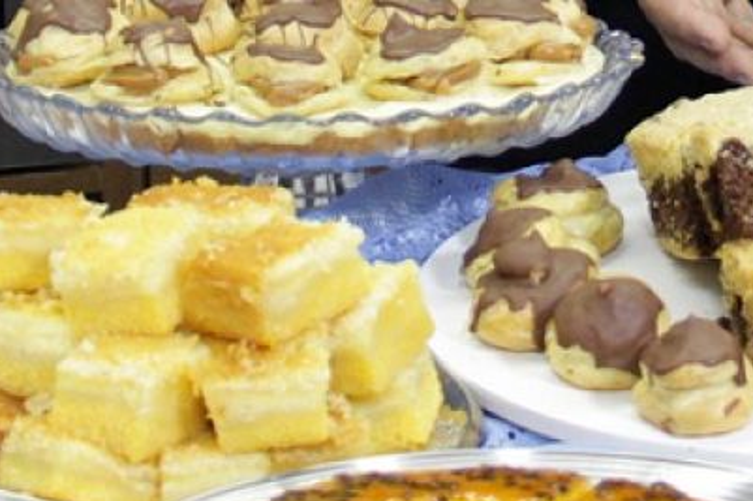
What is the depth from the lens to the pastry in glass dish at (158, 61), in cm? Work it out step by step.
Edge pixels: (95, 83), (221, 83)
Actual size across the view ≈ 10.2 cm
Apparent size = 221 - 95 = 126 px
Focal length ≈ 2170 px
Depth = focal length · actual size / apparent size = 2170 · 10.2 / 126 = 175.7 cm
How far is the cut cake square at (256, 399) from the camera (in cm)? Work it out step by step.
Edge pixels: (196, 385), (331, 385)
Actual size across the view ≈ 7.6 cm
Apparent size = 331 - 196 = 135 px
Depth = focal length · actual size / apparent size = 2170 · 7.6 / 135 = 122.2 cm
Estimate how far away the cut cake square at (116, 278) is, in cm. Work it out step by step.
Edge pixels: (50, 255), (191, 255)
Actual size across the view ≈ 8.0 cm
Apparent size = 191 - 50 = 141 px
Depth = focal length · actual size / apparent size = 2170 · 8.0 / 141 = 123.1 cm
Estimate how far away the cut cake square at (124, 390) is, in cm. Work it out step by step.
Edge pixels: (44, 415), (206, 415)
Actual size across the view ≈ 9.1 cm
Apparent size = 206 - 44 = 162 px
Depth = focal length · actual size / apparent size = 2170 · 9.1 / 162 = 121.9 cm
